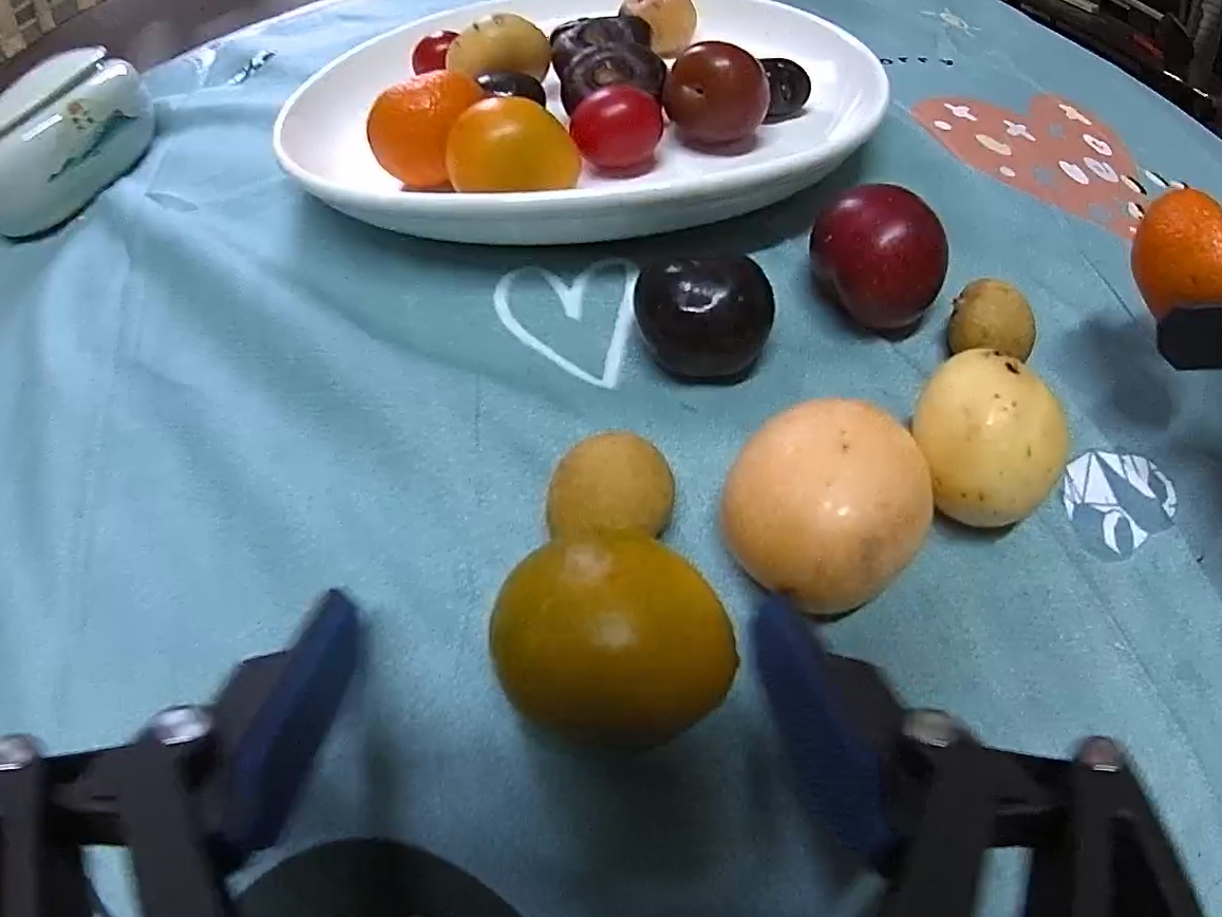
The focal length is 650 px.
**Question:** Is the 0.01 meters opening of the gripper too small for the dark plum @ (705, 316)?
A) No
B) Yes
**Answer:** B

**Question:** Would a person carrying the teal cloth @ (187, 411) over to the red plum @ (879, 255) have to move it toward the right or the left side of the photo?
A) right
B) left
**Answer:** A

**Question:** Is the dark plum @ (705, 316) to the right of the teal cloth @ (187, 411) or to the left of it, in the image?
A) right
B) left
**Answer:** A

